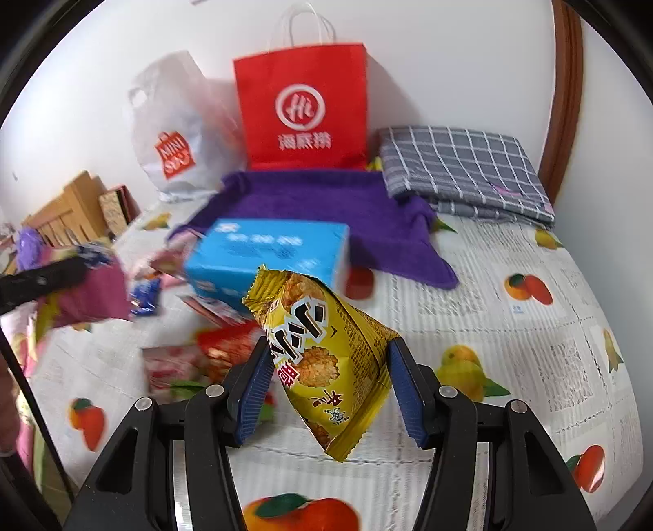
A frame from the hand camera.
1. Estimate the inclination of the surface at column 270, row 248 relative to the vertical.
86 deg
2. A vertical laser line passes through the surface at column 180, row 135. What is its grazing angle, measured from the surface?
14 deg
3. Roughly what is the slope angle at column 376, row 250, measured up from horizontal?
80 deg
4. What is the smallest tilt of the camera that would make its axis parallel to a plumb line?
48 deg
